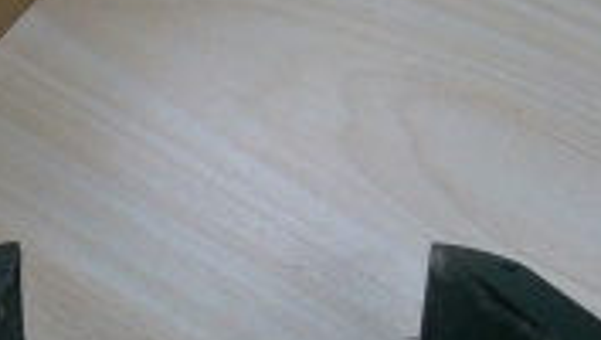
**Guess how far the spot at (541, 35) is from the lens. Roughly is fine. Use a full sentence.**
The estimated depth of the spot at (541, 35) from the camera is 18 cm.

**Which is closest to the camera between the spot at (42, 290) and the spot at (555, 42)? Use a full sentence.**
Between the spot at (42, 290) and the spot at (555, 42), the one closer to the camera is the spot at (42, 290).

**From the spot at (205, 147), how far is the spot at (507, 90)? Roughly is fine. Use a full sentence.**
The spot at (205, 147) and the spot at (507, 90) sit about 7 cm from each other.

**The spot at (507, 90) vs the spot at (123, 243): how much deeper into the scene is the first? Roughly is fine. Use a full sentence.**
From the camera, the spot at (507, 90) is more distant than the spot at (123, 243) by 3 cm.

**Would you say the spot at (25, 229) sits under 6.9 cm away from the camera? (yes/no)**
no

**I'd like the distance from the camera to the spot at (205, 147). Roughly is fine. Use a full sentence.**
The spot at (205, 147) appears at a camera distance of 15 cm.

